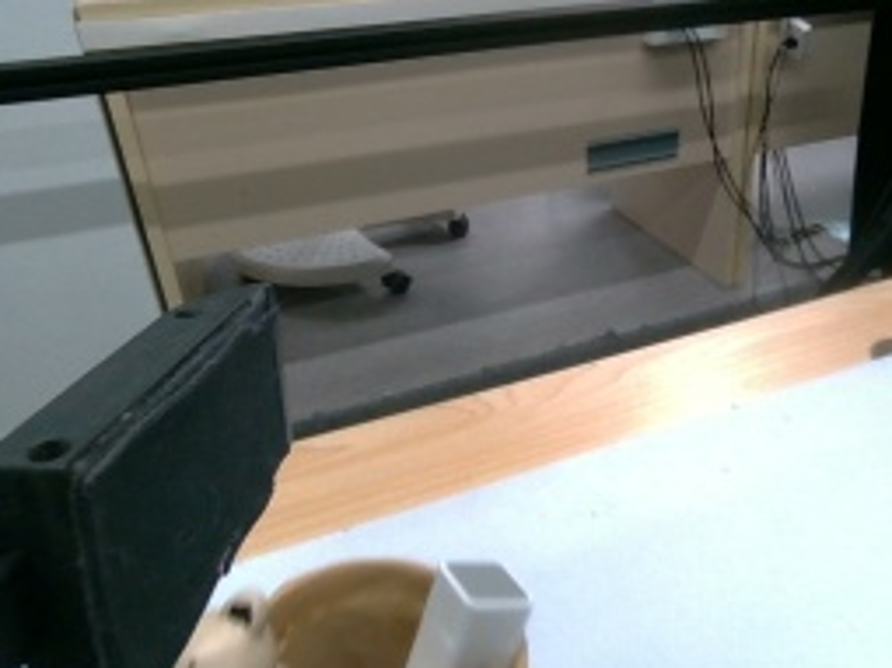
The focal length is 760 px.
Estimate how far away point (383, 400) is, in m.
1.437
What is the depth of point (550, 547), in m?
0.317
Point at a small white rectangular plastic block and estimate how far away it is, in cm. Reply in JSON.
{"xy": [470, 638], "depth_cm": 17.6}
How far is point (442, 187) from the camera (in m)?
1.405
